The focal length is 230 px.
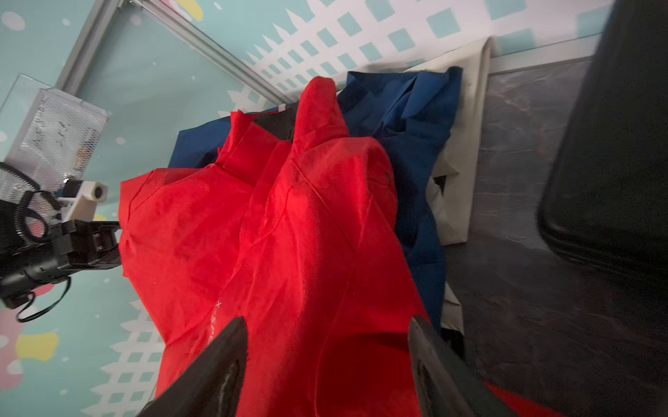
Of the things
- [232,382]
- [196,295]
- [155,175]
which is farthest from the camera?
[155,175]

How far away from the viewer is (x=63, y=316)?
0.547 meters

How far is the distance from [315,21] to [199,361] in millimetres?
470

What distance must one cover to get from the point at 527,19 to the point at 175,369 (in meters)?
0.511

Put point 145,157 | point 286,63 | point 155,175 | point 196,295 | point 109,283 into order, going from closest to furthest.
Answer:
point 196,295 < point 155,175 < point 286,63 < point 109,283 < point 145,157

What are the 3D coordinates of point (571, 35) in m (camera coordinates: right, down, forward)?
(0.246, -0.157, 0.236)

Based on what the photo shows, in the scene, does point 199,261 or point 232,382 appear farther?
point 199,261

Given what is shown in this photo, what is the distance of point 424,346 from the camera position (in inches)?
3.40

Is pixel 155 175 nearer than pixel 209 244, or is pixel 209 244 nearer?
pixel 209 244

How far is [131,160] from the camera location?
640 mm

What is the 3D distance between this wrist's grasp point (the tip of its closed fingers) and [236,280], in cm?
16.5

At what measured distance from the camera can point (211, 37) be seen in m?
0.548

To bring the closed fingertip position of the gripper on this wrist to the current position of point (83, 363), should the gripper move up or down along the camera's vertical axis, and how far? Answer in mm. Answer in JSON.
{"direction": "down", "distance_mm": 326}

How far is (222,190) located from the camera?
294 mm

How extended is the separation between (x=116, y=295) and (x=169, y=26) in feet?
2.083

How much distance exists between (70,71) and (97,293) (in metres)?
0.492

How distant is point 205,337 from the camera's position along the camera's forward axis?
10.02 inches

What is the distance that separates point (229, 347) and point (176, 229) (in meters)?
0.239

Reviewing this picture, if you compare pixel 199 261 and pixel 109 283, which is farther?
pixel 109 283

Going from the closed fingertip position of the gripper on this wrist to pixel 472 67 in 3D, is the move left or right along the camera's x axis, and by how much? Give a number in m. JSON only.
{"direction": "right", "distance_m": 0.173}

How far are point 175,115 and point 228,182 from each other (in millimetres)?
558

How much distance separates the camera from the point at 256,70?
60.1cm

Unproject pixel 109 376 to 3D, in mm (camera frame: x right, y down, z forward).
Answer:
(-587, 436, 625)

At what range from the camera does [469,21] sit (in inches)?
10.69

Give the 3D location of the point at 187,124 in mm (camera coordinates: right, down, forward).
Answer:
(-437, -223, 721)

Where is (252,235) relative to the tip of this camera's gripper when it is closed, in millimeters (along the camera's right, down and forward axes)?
(-87, -16, 168)

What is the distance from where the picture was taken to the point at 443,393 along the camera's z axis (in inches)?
2.95
